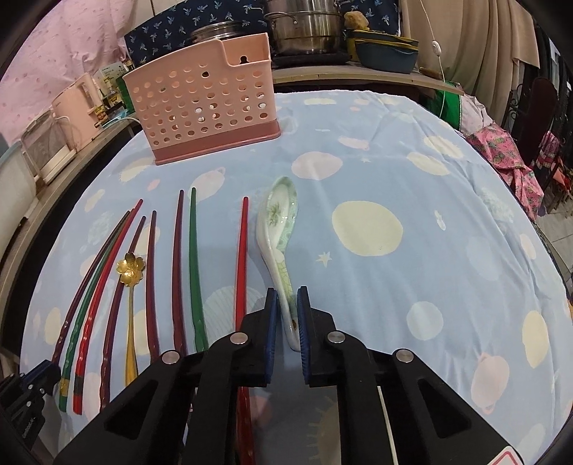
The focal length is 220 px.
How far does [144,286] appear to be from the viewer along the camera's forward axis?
14.6 cm

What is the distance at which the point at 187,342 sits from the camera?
11.6 centimetres

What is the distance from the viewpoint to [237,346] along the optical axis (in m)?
0.072

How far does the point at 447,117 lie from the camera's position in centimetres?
57.6

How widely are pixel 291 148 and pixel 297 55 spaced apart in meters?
0.643

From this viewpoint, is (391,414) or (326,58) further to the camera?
(326,58)

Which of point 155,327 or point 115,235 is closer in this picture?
point 155,327

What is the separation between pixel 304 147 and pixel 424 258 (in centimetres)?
16.9

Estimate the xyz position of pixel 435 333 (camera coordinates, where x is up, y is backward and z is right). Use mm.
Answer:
(-54, -100, 86)

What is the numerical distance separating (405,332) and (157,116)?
33.0 centimetres

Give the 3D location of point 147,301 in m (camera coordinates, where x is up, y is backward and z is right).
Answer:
(-0.044, -0.134, -0.103)

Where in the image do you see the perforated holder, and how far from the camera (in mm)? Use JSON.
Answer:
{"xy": [204, 107], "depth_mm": 216}

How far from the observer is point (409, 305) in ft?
0.374

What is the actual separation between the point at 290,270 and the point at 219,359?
0.269ft

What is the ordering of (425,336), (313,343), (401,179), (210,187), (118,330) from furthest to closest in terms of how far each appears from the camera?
(210,187) → (401,179) → (118,330) → (425,336) → (313,343)

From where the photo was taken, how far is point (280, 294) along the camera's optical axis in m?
0.123

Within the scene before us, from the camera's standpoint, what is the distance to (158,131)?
22.9 cm

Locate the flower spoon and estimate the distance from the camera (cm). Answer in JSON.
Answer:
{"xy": [131, 272], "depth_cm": 14.5}

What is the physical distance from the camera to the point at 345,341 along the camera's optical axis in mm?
74

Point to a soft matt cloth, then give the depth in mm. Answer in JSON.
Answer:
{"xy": [412, 172], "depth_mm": 187}
